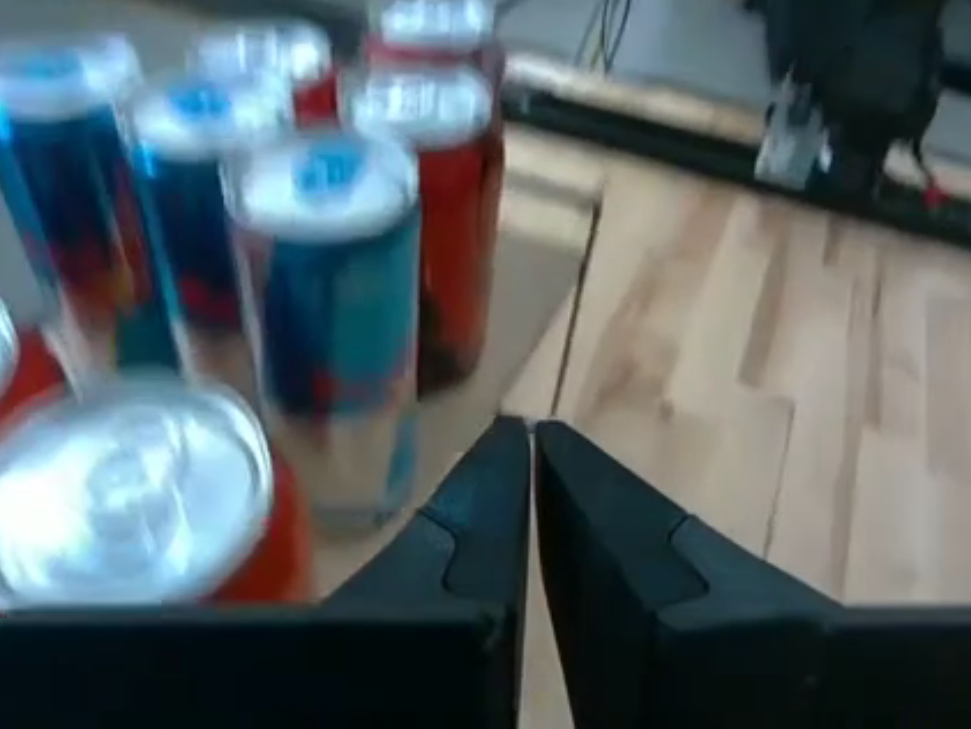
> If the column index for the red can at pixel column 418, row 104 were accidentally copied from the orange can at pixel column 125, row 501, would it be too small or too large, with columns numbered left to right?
too small
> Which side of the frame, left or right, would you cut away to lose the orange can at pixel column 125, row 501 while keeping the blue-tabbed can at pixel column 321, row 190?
left
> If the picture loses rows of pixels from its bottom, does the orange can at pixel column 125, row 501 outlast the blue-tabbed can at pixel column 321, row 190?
no
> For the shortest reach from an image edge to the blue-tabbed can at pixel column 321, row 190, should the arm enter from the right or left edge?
left
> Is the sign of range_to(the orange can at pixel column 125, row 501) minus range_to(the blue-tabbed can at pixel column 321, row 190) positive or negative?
negative
